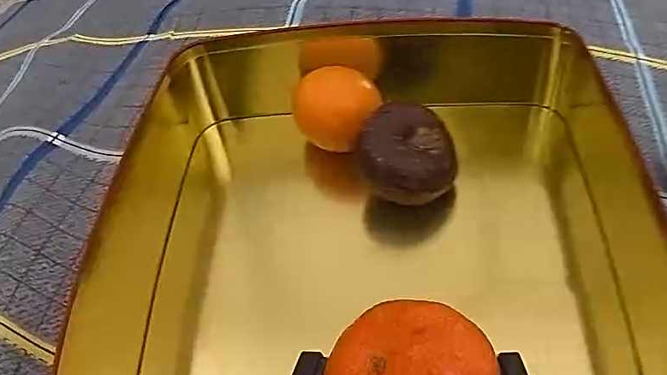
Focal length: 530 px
If you faced the camera, which of your ears, right or left, would be farther from the gold tin tray at (638, 200)? Format: JSON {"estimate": "right"}
Would the gold tin tray at (638, 200) be cut away before the middle if you cropped the photo bit by bit from its right side? Format: JSON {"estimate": "yes"}
